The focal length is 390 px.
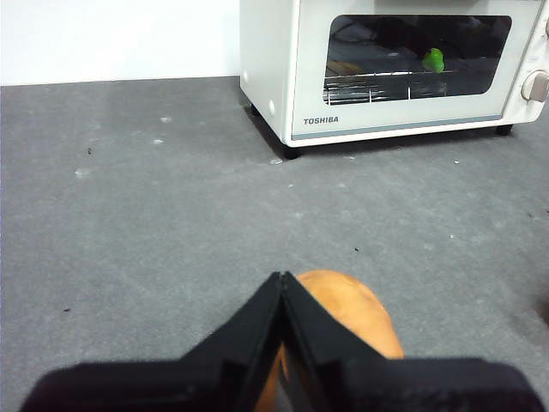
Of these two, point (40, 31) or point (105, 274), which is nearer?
point (105, 274)

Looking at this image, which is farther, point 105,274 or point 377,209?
point 377,209

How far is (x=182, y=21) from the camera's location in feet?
2.210

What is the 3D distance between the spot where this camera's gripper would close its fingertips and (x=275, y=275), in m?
0.011

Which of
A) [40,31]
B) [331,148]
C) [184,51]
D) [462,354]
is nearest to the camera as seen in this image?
[462,354]

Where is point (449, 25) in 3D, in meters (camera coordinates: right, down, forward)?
(0.181, -0.195, 0.421)

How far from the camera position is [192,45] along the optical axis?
0.699 meters

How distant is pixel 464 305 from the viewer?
11.32 inches

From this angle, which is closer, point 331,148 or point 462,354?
point 462,354

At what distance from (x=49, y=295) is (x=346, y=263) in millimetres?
223

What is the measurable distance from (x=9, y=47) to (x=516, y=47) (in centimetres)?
72.2

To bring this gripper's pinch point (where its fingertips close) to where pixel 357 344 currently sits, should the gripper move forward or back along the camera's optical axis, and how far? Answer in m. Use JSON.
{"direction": "back", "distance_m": 0.040}

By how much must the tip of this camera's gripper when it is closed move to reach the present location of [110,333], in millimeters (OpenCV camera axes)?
(-112, 53, 130)

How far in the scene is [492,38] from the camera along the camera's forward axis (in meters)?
0.444

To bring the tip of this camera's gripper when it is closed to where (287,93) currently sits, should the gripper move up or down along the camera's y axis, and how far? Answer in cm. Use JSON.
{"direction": "up", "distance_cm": 14.7}

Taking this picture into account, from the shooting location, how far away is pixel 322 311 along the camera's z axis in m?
0.101

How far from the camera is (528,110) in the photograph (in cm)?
51.8

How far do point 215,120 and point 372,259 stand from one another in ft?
1.103

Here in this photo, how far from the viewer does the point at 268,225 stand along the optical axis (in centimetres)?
35.8

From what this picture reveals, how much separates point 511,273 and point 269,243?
199mm

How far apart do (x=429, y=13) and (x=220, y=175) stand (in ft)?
0.904

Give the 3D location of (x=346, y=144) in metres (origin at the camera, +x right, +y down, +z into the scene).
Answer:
(0.086, -0.081, 0.509)

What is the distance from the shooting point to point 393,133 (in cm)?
46.9

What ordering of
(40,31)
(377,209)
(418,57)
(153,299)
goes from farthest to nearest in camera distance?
(40,31) > (418,57) > (377,209) > (153,299)

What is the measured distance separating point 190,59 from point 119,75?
0.127m

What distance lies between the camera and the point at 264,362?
0.092 metres

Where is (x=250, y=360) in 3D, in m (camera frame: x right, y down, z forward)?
(-0.006, 0.031, 0.078)
